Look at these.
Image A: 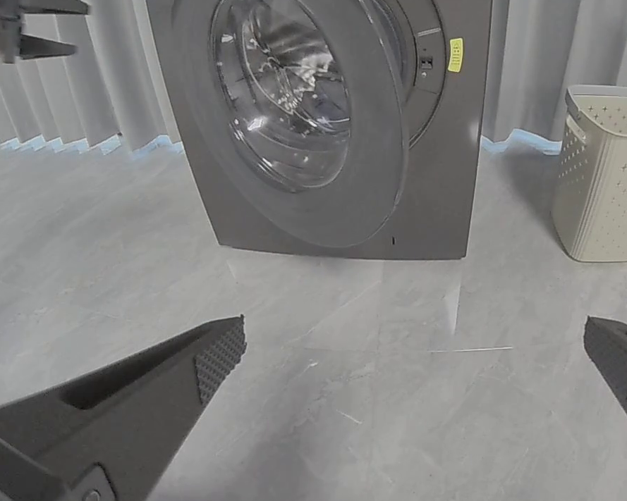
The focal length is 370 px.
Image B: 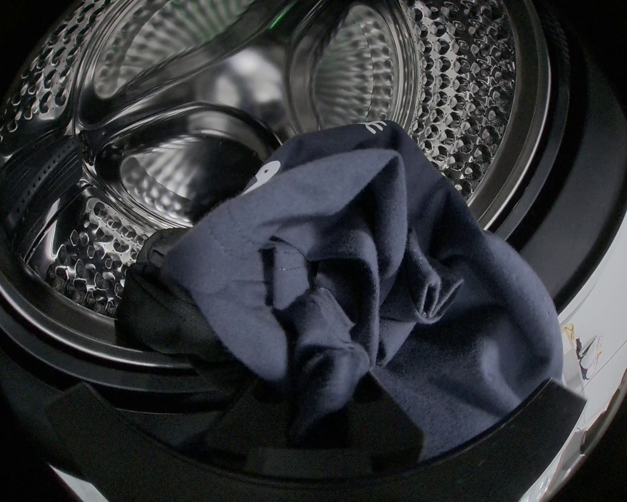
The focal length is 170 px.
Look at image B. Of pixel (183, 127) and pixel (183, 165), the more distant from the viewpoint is pixel (183, 165).
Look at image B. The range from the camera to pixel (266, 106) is 15.6 centimetres.
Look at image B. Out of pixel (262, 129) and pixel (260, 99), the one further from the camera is pixel (262, 129).
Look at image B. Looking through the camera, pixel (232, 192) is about 23.2 centimetres away.
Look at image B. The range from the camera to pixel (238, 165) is 20.3 centimetres.
